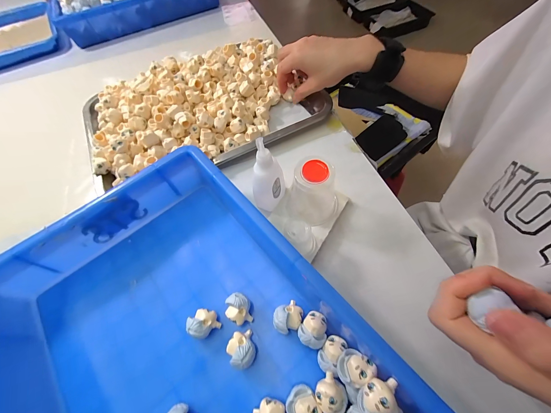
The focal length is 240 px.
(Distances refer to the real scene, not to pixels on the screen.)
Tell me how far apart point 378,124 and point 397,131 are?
0.161 ft

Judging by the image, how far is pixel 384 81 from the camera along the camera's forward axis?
326 mm

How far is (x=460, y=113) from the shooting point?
0.300 meters

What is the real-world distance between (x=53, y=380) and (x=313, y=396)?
0.230 m

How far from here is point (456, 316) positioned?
14.0cm

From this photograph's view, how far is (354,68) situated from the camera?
0.312 metres

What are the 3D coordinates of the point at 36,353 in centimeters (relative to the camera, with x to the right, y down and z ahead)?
(-21.9, 13.5, 22.0)

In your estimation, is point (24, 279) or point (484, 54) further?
point (484, 54)

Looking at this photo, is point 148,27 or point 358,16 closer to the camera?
point 148,27

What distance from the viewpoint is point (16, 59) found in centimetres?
51.3

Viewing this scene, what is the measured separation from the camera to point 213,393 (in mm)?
207

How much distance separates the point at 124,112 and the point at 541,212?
0.473m

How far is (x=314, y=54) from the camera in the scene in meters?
0.314

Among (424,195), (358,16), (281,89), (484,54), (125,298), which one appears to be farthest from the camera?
(358,16)

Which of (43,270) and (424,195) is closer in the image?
(43,270)

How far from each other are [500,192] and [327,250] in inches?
7.39

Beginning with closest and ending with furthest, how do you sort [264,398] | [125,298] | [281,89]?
[264,398]
[125,298]
[281,89]

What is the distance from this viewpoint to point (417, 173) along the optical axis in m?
0.857

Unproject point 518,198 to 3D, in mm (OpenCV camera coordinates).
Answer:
(225, -7, 225)

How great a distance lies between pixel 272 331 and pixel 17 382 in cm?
20.9

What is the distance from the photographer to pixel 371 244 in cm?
27.2

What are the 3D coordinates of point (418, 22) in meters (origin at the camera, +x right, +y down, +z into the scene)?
(1.033, -1.338, 1.757)

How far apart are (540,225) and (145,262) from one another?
37.9 centimetres
